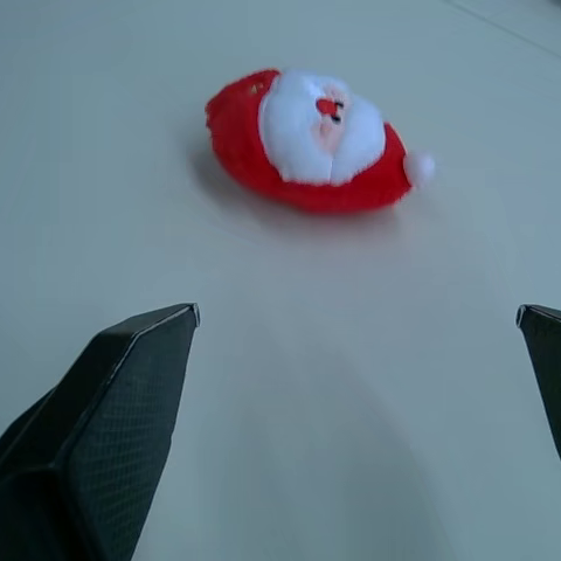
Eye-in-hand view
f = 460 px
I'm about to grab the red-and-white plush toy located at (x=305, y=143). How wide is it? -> 5.5 centimeters.
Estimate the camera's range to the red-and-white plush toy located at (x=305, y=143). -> 17.2 centimeters.
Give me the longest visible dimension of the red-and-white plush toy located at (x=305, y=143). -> 9.6 centimeters.
